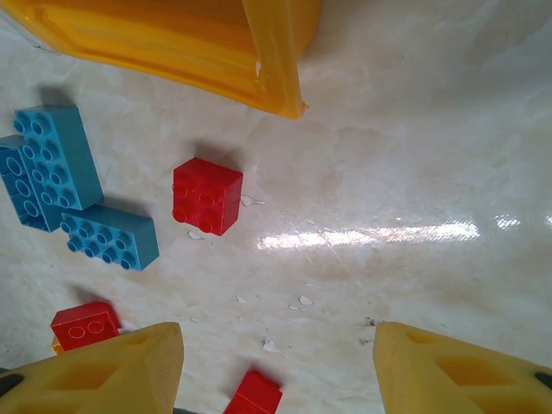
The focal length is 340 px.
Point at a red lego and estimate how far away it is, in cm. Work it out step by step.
Location: (207, 196)
Opposite edges: (173, 188), (239, 204)
Apparent size = √((239 − 173)² + (204 − 188)²) = 68 px
Actual size ≈ 3.6 cm
Depth = focal length × actual size / apparent size = 340 × 3.6 / 68 = 18.0 cm
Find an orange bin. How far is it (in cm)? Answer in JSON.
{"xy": [216, 43], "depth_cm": 11.3}
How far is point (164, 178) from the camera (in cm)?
20.8
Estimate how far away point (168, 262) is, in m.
0.243
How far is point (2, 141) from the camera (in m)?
0.221
